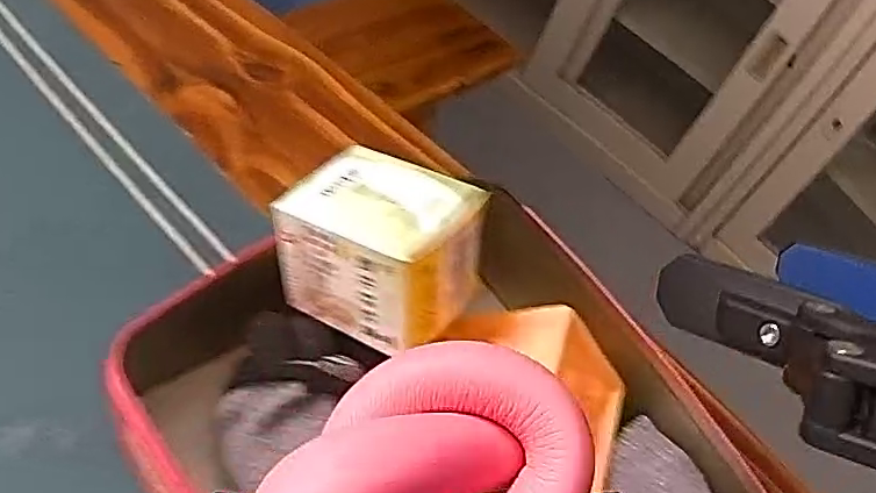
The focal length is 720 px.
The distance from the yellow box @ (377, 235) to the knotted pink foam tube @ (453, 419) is 9.8 centimetres.
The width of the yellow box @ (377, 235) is 7.1 centimetres.
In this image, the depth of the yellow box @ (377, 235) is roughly 20.7 centimetres.
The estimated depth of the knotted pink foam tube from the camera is 12.1 centimetres.
